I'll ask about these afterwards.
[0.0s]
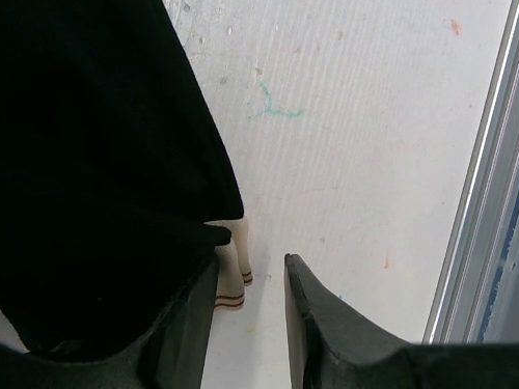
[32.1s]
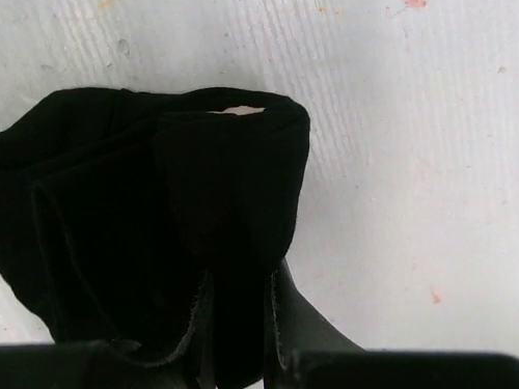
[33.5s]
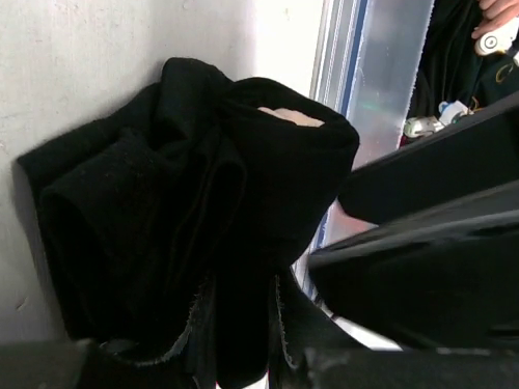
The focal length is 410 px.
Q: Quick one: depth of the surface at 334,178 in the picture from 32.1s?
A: 0.15 m
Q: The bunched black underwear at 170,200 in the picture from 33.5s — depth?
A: 0.09 m
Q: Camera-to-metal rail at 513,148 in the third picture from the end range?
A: 0.26 m
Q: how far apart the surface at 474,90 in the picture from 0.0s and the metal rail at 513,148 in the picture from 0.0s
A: 0.06 m
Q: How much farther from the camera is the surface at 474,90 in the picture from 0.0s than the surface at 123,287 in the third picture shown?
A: 0.15 m
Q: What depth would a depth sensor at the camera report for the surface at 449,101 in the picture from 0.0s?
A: 0.22 m
